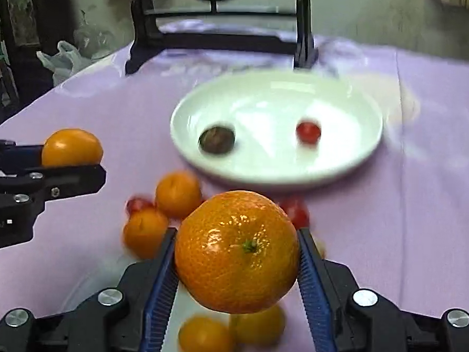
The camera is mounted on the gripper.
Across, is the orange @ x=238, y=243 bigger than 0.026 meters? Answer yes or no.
yes
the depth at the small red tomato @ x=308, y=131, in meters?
0.360 meters
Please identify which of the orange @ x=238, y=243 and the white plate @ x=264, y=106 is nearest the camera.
the orange
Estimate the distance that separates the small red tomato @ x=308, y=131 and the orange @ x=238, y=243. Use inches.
11.0 inches
